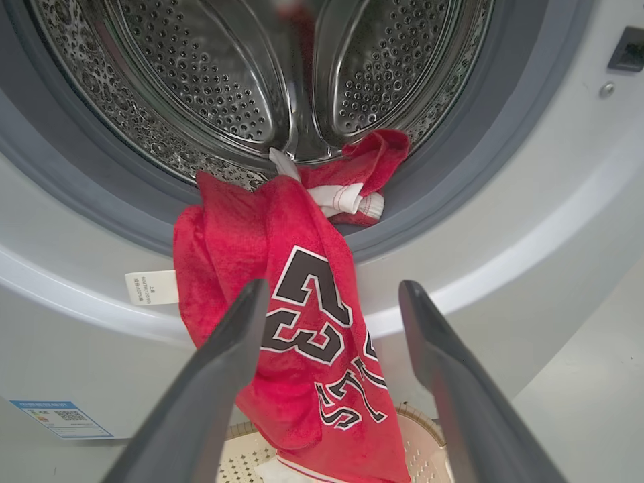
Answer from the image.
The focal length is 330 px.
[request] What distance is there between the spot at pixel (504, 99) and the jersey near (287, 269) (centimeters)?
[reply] ~16.9 cm
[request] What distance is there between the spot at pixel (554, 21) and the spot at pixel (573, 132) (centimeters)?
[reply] ~6.4 cm
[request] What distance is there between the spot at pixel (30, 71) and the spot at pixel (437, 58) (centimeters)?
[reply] ~45.2 cm
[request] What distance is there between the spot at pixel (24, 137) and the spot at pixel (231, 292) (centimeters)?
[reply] ~14.4 cm
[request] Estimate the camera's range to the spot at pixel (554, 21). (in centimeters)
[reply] ~15.7 cm
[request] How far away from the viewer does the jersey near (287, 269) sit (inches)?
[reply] ~9.0 in
